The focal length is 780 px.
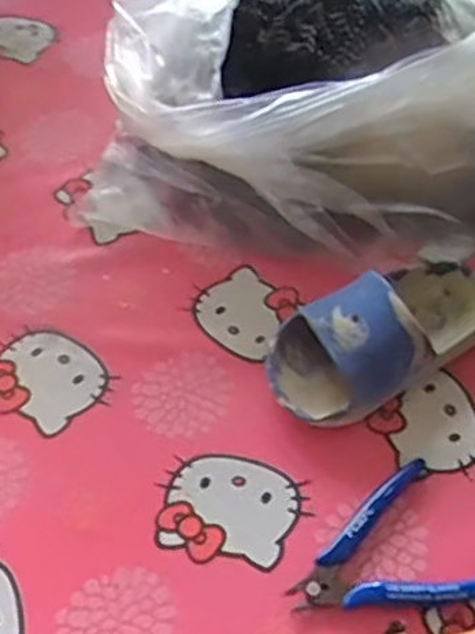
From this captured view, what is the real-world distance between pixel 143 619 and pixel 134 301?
22.5 centimetres

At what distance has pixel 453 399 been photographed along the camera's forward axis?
545mm

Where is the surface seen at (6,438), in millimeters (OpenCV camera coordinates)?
(-155, 81, 529)

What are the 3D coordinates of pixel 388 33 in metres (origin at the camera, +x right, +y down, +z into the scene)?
(0.128, -0.240, 0.649)

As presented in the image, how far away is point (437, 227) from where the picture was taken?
592 mm

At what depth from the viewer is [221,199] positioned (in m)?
0.596

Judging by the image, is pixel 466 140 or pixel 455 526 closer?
pixel 455 526

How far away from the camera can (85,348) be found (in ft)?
1.862

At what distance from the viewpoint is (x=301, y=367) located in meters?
0.546

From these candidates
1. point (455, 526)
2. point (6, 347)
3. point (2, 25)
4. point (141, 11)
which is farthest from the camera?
point (2, 25)

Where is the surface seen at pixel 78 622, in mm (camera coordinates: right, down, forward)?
(-93, 177, 466)

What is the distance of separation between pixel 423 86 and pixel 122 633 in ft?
1.412

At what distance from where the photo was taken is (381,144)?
591 mm

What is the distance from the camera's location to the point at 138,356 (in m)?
0.565

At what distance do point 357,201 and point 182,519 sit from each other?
25.9 cm

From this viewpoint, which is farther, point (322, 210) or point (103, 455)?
point (322, 210)

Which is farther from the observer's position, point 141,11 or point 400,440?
point 141,11

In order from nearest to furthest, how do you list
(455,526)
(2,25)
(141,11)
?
(455,526), (141,11), (2,25)

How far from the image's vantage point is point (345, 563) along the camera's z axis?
482 millimetres

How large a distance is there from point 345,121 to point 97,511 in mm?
325

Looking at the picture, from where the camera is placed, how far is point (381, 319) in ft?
1.693

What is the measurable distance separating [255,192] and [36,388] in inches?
8.69

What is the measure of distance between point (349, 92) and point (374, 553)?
32.0 centimetres
